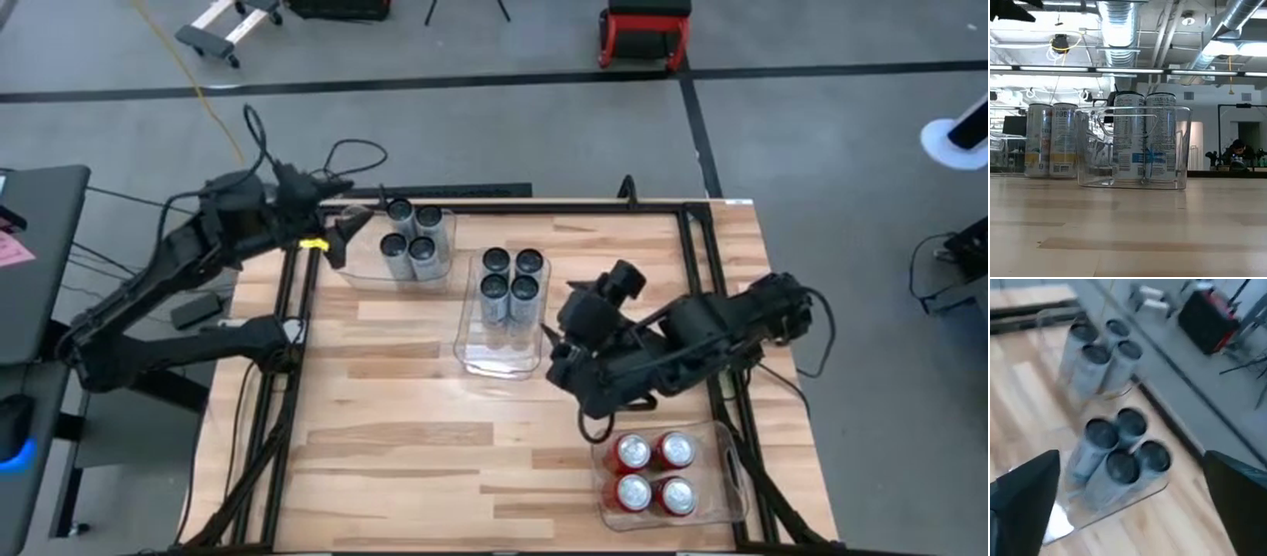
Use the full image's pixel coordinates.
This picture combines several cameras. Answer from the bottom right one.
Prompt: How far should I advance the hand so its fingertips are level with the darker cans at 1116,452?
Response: approx. 22cm

